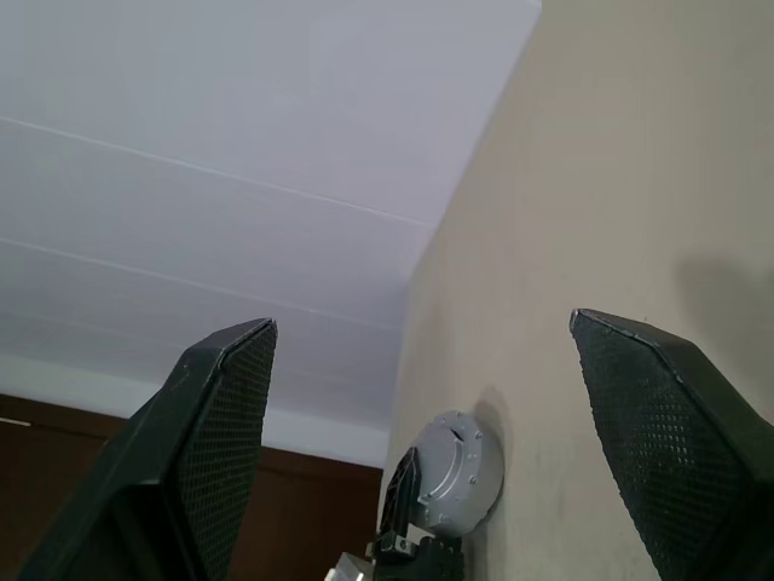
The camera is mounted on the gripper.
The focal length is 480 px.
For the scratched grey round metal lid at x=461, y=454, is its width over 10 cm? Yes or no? no
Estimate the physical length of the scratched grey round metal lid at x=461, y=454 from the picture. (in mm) about 81 mm
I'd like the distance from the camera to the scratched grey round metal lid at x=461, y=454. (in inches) about 12.4 in
